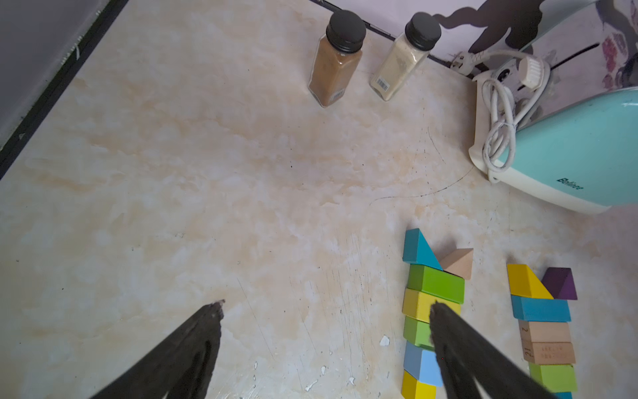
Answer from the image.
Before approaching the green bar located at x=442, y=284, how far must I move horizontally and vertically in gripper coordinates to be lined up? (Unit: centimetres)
Move the gripper 14.9cm right and 13.2cm down.
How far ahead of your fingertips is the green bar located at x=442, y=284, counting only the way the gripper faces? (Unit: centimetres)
That'd be 13.4cm.
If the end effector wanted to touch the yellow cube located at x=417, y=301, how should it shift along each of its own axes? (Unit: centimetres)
Shift 11.4cm right, 14.0cm down and 11.8cm forward.
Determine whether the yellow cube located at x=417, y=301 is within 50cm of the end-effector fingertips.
yes
